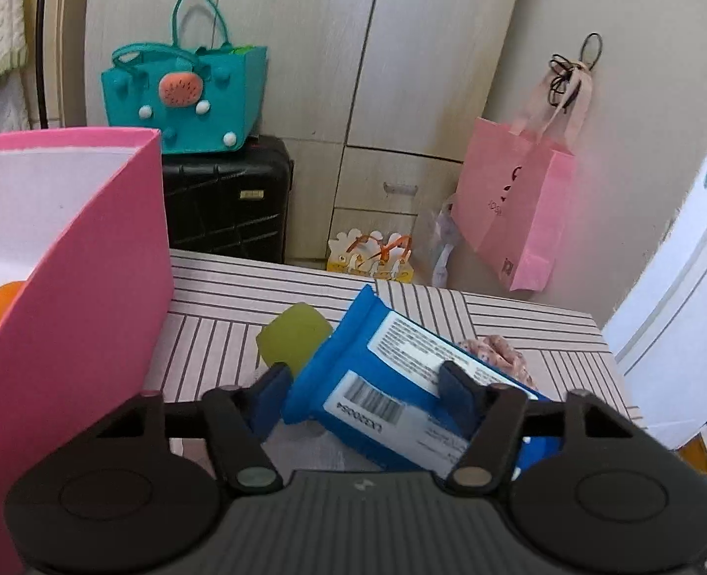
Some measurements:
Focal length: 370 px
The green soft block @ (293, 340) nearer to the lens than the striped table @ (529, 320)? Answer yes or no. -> yes
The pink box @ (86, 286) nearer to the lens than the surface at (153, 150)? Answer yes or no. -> yes
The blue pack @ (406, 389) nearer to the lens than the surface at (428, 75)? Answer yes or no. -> yes
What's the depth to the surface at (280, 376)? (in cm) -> The surface at (280, 376) has a depth from the camera of 13.2 cm.
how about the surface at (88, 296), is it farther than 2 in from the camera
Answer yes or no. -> yes
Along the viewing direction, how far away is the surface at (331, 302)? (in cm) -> The surface at (331, 302) appears at a camera distance of 25.1 cm.
